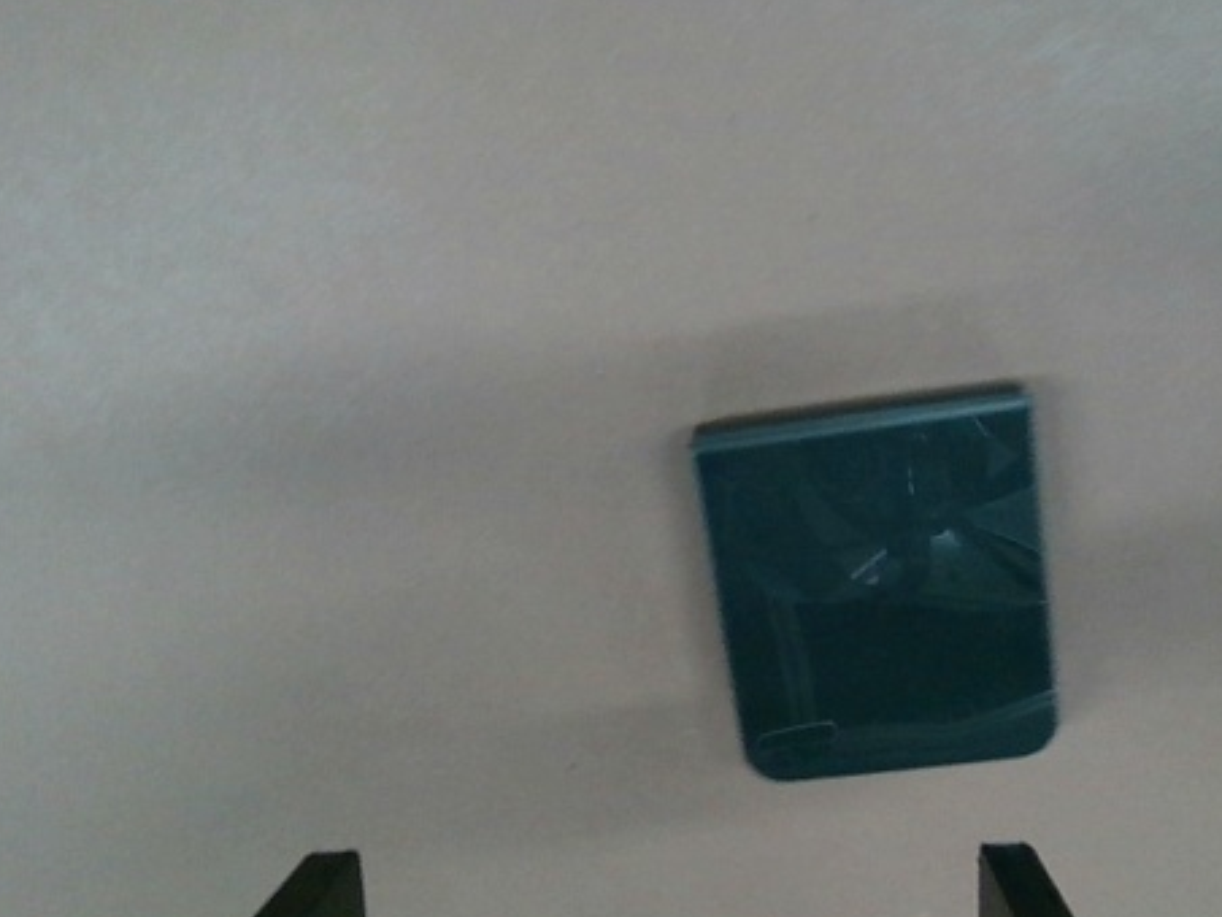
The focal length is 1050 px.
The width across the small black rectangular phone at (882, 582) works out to 6.8 cm.
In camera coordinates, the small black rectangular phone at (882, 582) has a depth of 22.2 cm.
